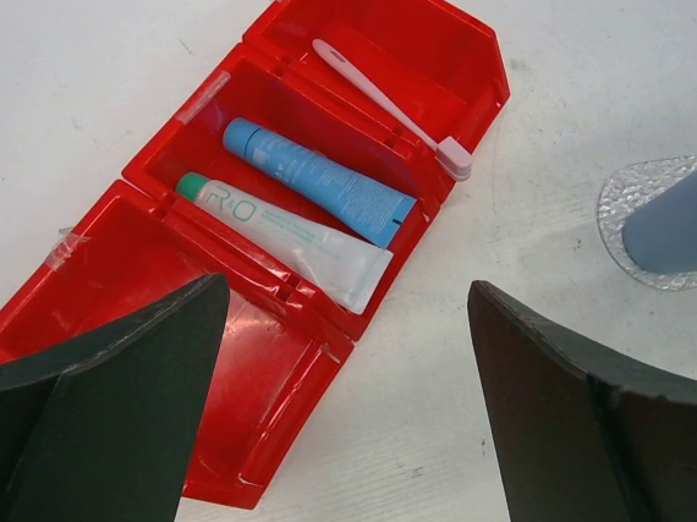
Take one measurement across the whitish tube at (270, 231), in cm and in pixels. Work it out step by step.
Real span: about 15.6 cm
Opposite edges: (177, 185), (376, 284)
Span in pixels = sqrt((376 - 177)^2 + (284 - 185)^2) = 222 px
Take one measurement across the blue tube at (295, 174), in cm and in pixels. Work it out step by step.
Real span: about 14.5 cm
Opposite edges: (224, 141), (400, 224)
Span in pixels = sqrt((400 - 224)^2 + (224 - 141)^2) = 195 px
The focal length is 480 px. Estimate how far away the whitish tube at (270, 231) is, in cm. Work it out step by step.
Depth = focal length * real span / span in pixels = 480 * 15.6 / 222 = 33.7 cm
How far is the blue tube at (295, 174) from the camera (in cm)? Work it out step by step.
Depth = focal length * real span / span in pixels = 480 * 14.5 / 195 = 35.7 cm
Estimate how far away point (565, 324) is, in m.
0.384
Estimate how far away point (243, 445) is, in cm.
32.4
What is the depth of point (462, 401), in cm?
35.7
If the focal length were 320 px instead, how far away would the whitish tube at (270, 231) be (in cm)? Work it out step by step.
Depth = focal length * real span / span in pixels = 320 * 15.6 / 222 = 22.5 cm
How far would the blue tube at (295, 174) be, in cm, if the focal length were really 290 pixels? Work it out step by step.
Depth = focal length * real span / span in pixels = 290 * 14.5 / 195 = 21.6 cm
